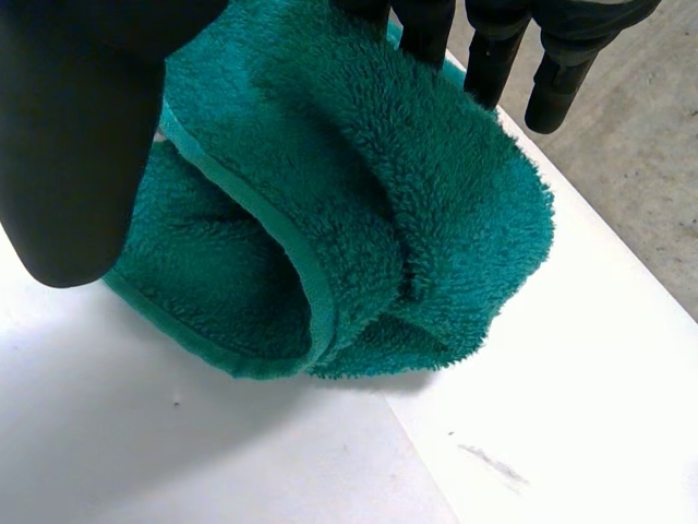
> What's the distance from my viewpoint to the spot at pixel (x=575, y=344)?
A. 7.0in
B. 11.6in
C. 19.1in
B
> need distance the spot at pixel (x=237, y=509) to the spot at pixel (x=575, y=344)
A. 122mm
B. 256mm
B
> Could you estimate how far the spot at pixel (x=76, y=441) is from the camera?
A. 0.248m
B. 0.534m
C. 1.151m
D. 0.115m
D
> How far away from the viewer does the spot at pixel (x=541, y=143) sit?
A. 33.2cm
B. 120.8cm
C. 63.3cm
C
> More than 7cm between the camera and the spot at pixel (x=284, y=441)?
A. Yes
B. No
A
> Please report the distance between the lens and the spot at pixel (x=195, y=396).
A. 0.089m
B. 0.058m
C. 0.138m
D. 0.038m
C
